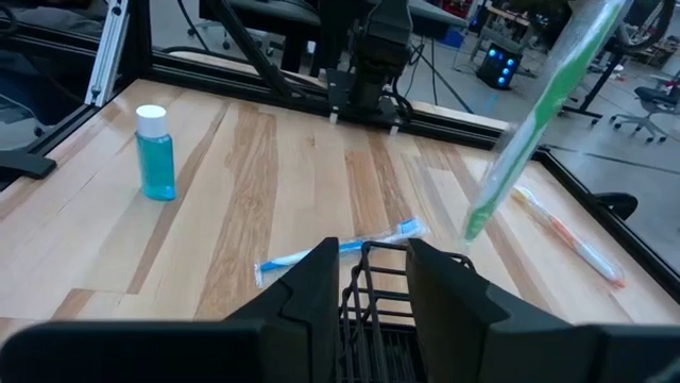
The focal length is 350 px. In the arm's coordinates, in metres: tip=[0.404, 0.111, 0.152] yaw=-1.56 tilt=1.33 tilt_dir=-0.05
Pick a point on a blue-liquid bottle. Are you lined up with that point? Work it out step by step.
Blue-liquid bottle: at (154, 139)
Spot straight below the gripper: below the picture
Gap right in the picture ≈ -0.155 m
Gap up in the picture ≈ 0.192 m
Picture right, in the arm's axes = (cos(yaw), sin(yaw)) = (cos(-1.56), sin(-1.56)) = (0.011, -1.000)
Picture up, in the arm's axes = (-sin(yaw), cos(yaw)) = (1.000, 0.011)
Move = gap right × picture right + gap up × picture up = -0.155 × (0.011, -1.000) + 0.192 × (1.000, 0.011) = (0.190, 0.157) m
Target = tip + move = (0.404, 0.111) + (0.190, 0.157) = (0.594, 0.268) m
Length of the move = √(0.190² + 0.157²) = 0.246 m
Lined up (within 0.02 m)? 0.246 ≥ 0.02, so no
